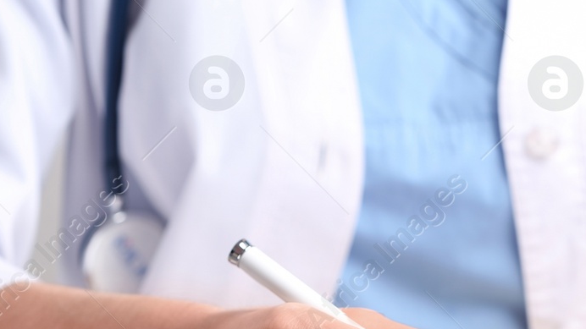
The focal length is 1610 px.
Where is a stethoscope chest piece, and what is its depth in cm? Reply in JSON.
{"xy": [120, 251], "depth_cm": 75.7}
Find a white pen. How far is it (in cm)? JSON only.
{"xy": [314, 300], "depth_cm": 53.9}
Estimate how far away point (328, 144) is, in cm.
72.9
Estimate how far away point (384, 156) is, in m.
0.75
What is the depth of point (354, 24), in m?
0.76
